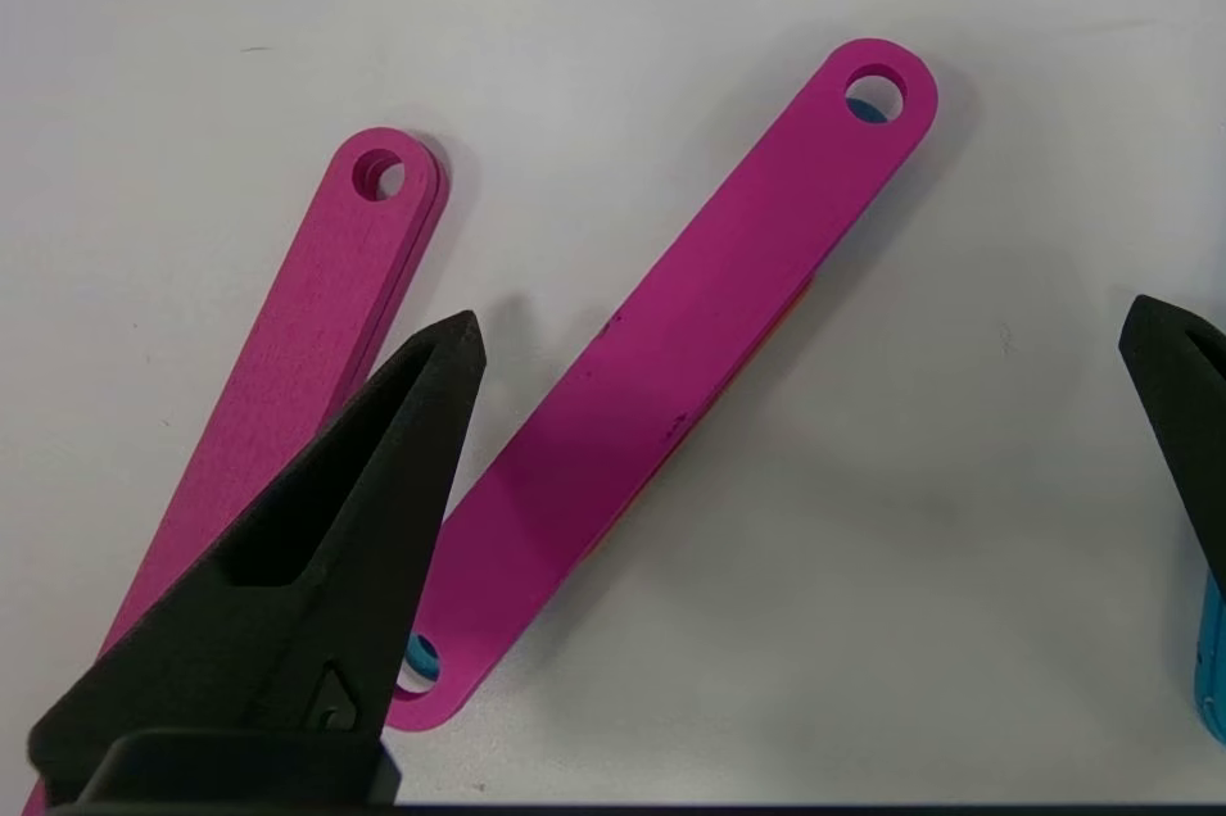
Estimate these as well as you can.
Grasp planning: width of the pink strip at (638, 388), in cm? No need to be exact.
Close to 2 cm.
